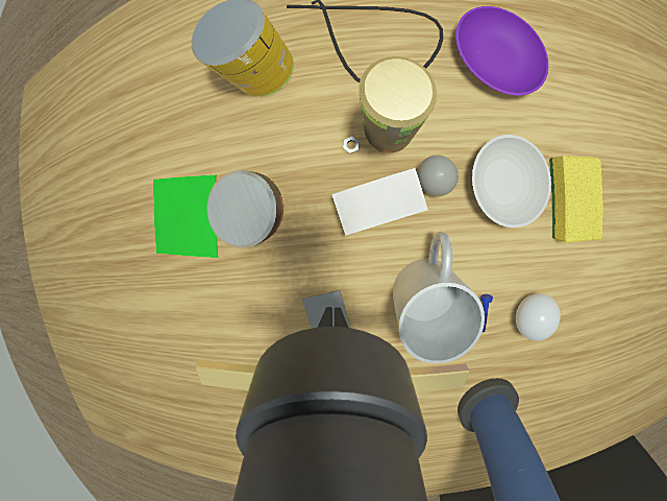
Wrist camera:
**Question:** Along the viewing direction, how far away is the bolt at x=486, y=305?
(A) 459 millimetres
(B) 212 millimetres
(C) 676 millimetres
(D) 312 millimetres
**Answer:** D

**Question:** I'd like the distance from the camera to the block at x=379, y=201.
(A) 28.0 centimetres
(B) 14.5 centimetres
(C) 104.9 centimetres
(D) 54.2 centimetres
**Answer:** A

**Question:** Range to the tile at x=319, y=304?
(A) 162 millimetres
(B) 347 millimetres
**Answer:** B

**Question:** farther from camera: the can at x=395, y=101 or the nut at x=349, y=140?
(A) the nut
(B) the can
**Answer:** A

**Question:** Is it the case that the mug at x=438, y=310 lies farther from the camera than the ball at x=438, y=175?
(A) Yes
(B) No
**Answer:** A

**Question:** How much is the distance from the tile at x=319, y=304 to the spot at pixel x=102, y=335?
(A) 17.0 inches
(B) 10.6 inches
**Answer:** A

